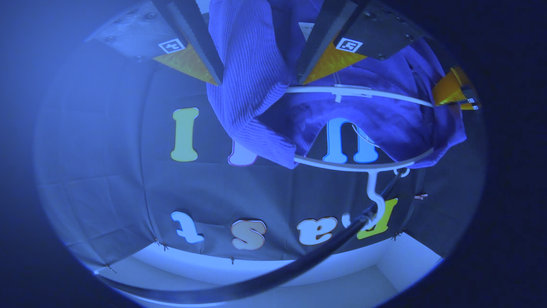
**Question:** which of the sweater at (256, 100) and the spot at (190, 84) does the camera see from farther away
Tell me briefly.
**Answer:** Farther: the spot at (190, 84)

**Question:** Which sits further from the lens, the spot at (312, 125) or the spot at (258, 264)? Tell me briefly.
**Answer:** the spot at (258, 264)

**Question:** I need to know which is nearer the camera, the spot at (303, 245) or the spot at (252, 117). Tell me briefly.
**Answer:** Going with the spot at (252, 117).

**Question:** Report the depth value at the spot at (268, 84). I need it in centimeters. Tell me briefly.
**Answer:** The depth is 13.2 cm.

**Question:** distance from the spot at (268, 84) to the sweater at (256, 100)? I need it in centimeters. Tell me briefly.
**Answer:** Somewhere around 2.3 cm.

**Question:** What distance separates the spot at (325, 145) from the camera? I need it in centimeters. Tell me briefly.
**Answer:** Roughly 65.0 cm.

